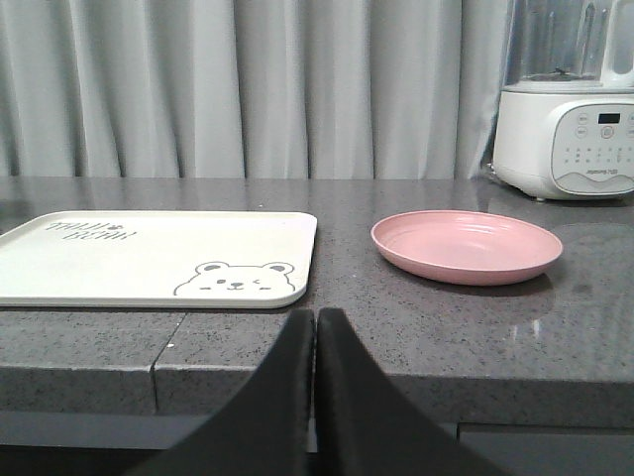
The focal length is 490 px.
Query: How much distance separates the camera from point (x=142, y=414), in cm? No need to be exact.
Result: Around 37 cm.
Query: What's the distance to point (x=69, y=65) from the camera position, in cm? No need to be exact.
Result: Around 94 cm.
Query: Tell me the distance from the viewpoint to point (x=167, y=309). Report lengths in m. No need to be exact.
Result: Around 0.44 m.
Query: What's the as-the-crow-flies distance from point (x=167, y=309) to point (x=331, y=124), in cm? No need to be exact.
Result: Around 60 cm.
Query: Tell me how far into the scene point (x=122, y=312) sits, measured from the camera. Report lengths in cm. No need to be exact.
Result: Around 43 cm.
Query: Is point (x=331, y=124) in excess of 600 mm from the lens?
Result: Yes.
